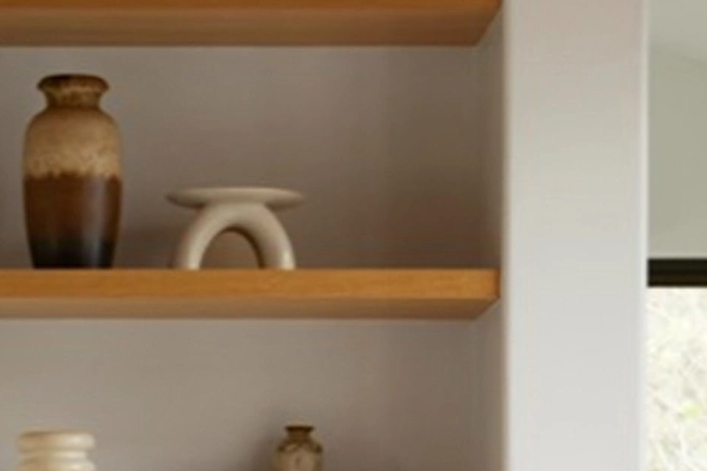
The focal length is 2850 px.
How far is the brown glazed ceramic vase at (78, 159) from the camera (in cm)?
545.7
